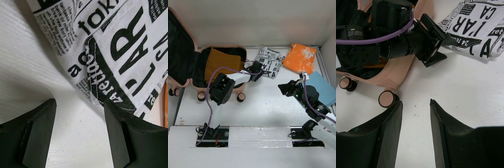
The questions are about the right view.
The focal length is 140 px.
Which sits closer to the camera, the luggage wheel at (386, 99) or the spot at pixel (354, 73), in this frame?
luggage wheel at (386, 99)
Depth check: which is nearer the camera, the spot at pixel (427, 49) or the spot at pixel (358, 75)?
spot at pixel (427, 49)
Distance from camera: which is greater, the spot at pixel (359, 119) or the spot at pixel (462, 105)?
spot at pixel (359, 119)
